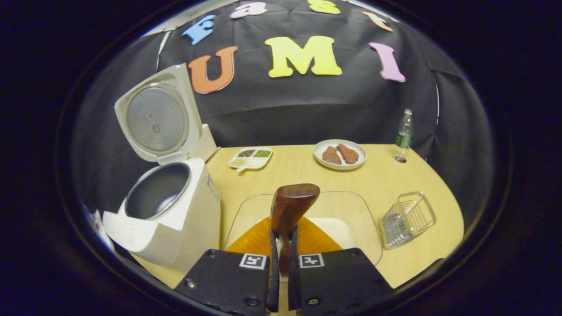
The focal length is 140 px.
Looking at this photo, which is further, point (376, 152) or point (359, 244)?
point (376, 152)

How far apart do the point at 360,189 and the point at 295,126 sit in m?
0.458

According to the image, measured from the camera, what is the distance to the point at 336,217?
0.274m

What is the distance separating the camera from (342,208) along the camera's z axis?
295 mm

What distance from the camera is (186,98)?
0.203 meters

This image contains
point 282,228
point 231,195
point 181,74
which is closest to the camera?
point 282,228

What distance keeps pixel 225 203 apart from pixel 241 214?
70 mm

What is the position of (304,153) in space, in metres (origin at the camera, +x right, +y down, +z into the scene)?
(0.090, -0.032, 0.560)

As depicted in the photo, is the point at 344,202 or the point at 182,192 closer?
the point at 182,192

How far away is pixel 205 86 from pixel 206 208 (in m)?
0.710

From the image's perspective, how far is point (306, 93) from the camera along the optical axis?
1.930ft

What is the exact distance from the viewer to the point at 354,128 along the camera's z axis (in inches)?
24.96

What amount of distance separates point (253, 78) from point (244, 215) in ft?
2.165

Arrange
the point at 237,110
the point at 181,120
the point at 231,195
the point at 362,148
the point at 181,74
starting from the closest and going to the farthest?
1. the point at 181,74
2. the point at 181,120
3. the point at 231,195
4. the point at 362,148
5. the point at 237,110

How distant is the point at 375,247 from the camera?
0.177 m

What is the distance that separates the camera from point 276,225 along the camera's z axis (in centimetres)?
10.1

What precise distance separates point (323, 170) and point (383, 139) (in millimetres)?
498

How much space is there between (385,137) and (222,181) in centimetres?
83.4

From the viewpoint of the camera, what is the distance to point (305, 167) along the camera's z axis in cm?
47.1

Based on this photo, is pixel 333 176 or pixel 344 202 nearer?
pixel 344 202

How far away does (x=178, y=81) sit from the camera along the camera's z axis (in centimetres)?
17.1

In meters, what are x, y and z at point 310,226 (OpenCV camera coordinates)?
(0.026, 0.068, 0.113)

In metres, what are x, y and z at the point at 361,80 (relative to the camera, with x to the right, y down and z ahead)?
(0.392, -0.449, 0.503)
